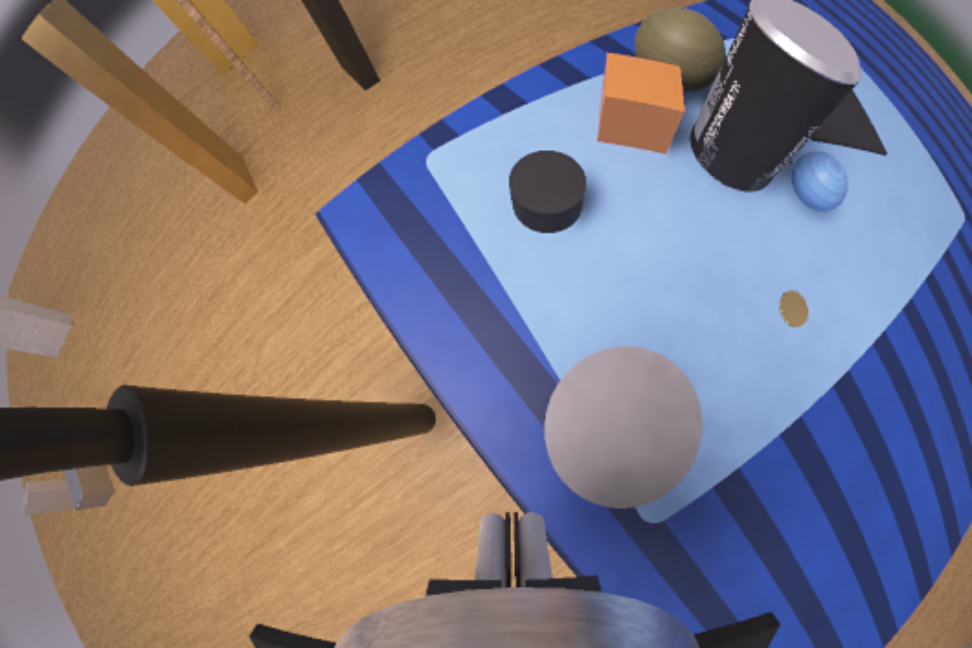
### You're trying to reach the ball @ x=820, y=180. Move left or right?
right

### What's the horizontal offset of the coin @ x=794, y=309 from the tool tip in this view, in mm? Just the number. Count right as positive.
180

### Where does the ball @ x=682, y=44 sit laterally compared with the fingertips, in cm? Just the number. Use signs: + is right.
10.9

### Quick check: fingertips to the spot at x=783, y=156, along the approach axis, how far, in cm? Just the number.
7.5

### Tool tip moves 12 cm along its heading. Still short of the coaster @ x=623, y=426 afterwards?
No

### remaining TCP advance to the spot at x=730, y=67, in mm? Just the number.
58

